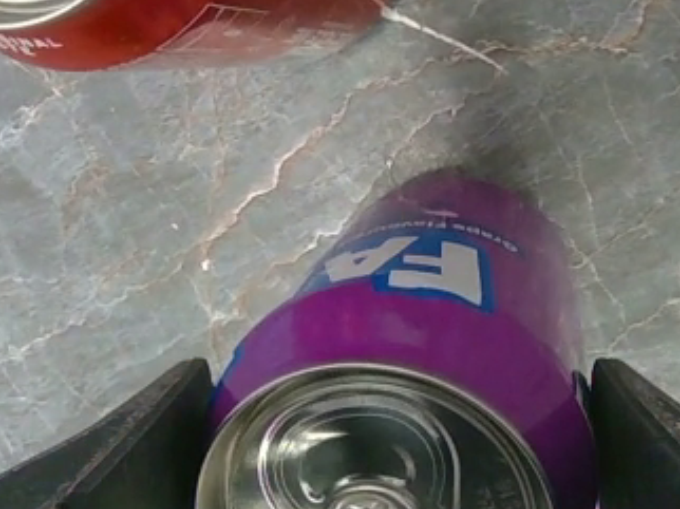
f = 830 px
- In this image, how far are the gripper's fingertips from the purple can?
- The gap is 4 cm.
